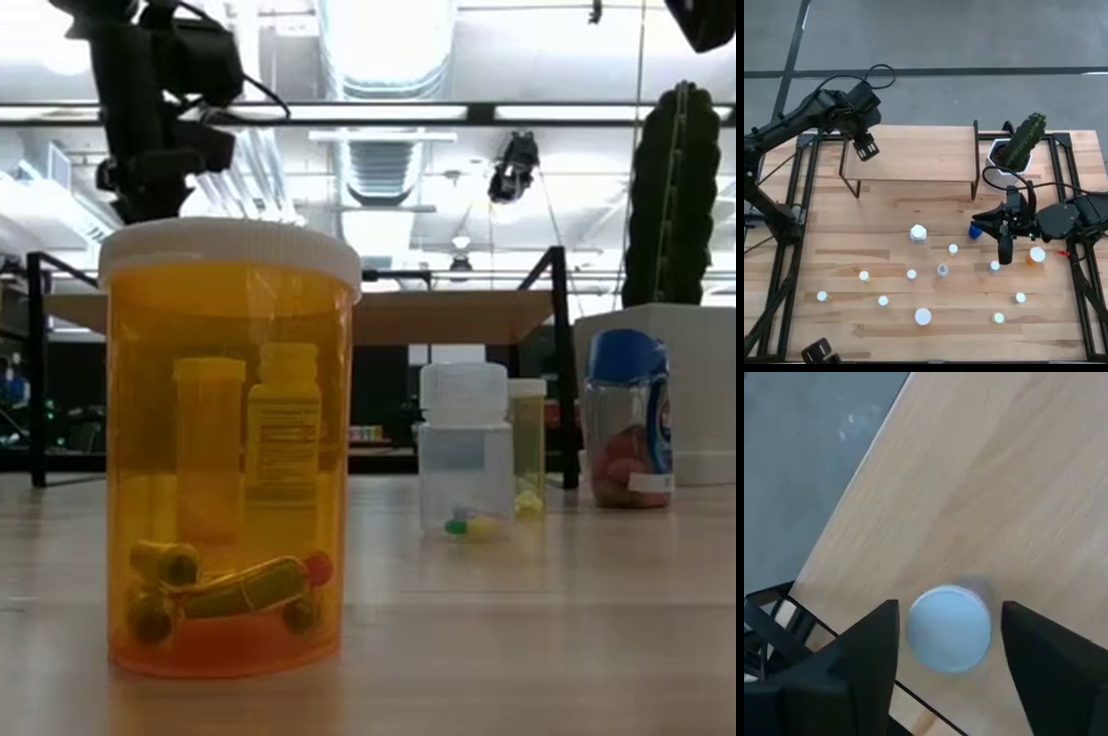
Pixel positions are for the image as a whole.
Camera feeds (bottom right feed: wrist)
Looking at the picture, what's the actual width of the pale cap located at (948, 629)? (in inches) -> around 1 in
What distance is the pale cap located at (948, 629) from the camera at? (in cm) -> around 10 cm
